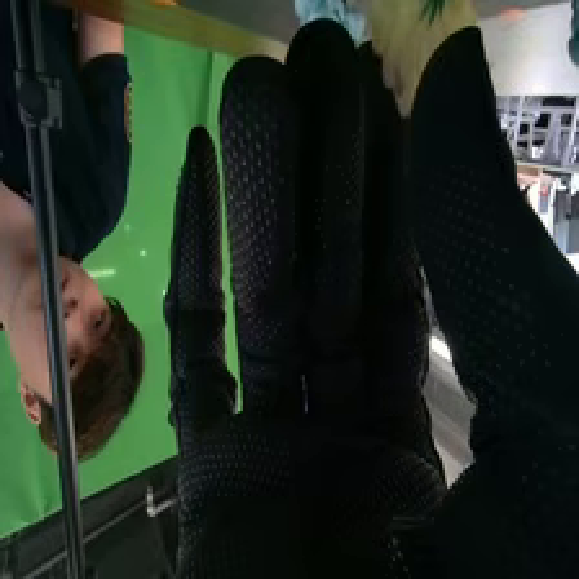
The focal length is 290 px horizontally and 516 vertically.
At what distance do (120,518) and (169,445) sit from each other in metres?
1.648

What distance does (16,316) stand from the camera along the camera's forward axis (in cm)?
50.3

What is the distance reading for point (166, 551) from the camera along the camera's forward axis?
2744 mm

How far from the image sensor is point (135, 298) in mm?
1258

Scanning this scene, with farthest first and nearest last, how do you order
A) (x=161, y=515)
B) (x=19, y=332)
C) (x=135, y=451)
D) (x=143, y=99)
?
1. (x=161, y=515)
2. (x=135, y=451)
3. (x=143, y=99)
4. (x=19, y=332)

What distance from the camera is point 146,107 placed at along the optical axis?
112.7 cm

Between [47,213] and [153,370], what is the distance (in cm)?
114.3

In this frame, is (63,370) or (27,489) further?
(27,489)

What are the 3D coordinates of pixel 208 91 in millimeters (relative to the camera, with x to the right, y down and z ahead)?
(-360, -471, 1244)

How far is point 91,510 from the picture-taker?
257.5 cm

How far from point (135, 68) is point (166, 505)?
2.403 m

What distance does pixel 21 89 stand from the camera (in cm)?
30.0

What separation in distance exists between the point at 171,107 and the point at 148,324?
0.547 meters

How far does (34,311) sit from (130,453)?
1.074 m

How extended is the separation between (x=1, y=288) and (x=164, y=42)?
0.812 meters

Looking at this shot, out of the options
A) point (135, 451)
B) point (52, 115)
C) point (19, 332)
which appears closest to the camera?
point (52, 115)

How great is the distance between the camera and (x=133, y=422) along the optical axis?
1388mm

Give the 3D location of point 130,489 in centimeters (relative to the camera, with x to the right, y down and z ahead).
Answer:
(-155.2, 109.3, 277.9)

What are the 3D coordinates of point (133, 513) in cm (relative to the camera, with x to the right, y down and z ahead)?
(-150.5, 120.0, 273.7)

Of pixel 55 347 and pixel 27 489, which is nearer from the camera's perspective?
pixel 55 347

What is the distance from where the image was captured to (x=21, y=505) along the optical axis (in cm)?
118.8

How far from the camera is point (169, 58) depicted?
3.730 feet

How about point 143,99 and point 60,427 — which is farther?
point 143,99
